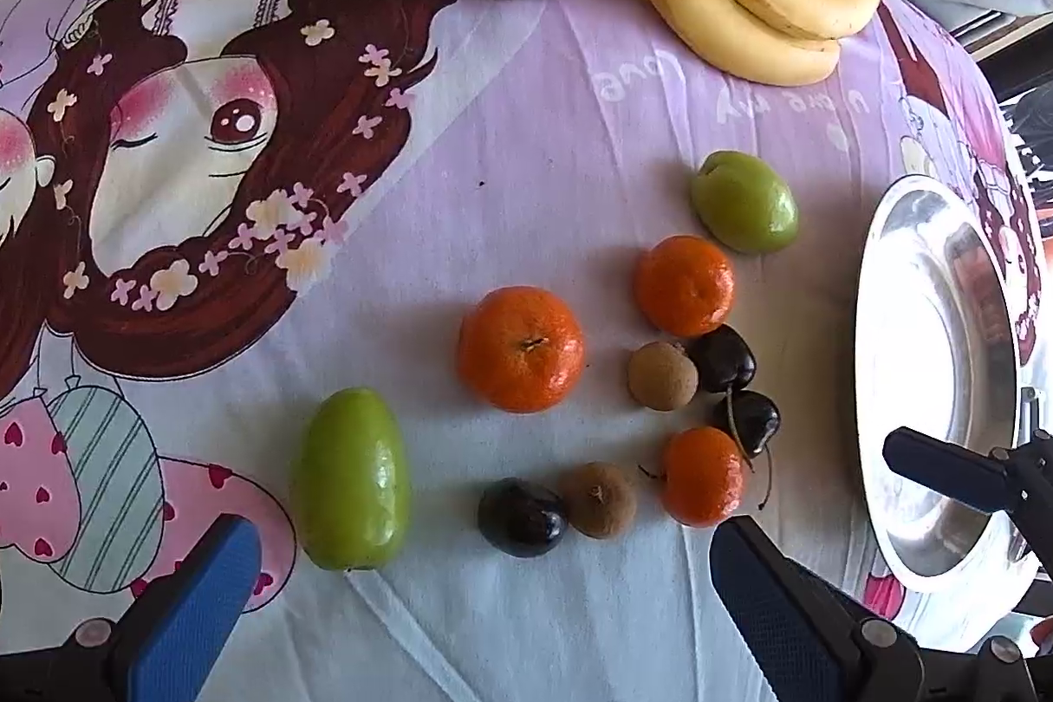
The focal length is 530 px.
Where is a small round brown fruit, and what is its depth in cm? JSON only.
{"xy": [598, 493], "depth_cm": 16.8}
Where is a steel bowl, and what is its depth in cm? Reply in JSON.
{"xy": [935, 337], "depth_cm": 24.9}
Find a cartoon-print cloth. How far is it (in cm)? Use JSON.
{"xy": [150, 165], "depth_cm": 15.8}
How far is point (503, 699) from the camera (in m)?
0.172
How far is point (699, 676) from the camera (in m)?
0.190
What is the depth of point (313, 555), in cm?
14.4
